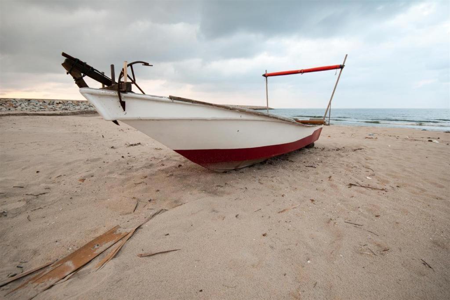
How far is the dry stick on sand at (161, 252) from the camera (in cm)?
170.4
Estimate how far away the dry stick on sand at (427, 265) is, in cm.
168.3
